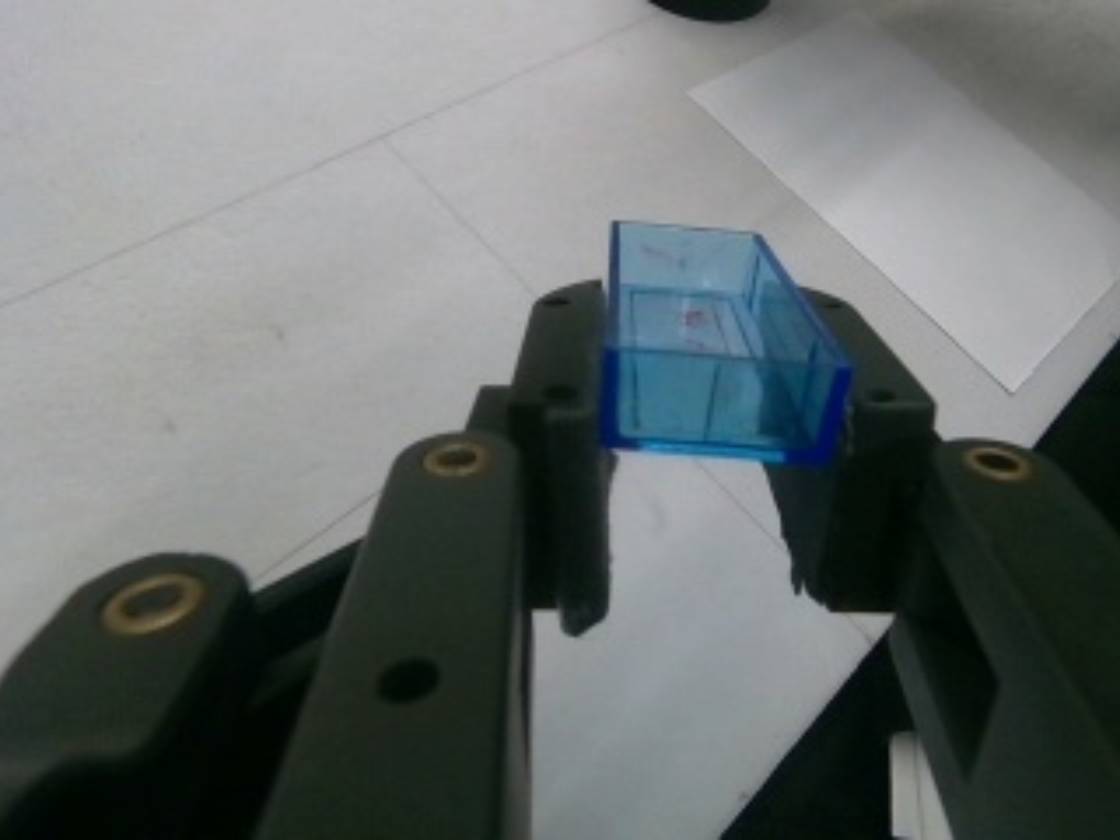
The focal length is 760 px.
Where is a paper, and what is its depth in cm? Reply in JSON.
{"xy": [992, 239], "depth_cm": 26.8}
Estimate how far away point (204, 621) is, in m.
0.06
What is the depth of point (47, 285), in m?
0.18
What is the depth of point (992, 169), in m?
0.29
